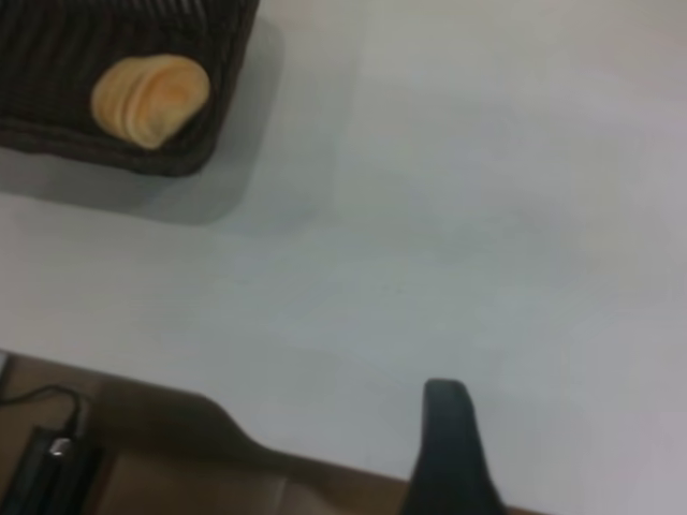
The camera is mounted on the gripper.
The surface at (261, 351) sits 46 cm from the camera.
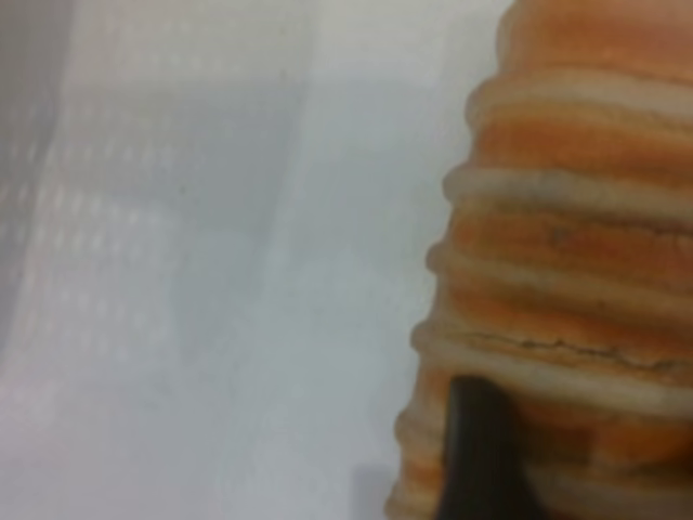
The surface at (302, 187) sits 16 cm from the camera.
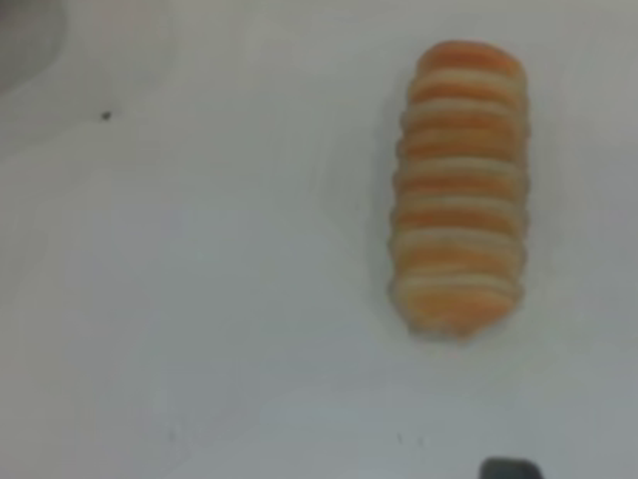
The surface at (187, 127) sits 49 cm from the camera.
